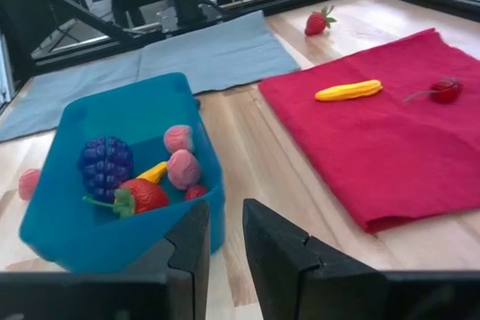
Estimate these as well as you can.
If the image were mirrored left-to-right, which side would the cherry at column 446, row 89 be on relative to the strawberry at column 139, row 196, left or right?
Left.
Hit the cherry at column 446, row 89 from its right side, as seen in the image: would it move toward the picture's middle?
Yes.
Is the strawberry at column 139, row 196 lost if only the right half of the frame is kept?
Yes.
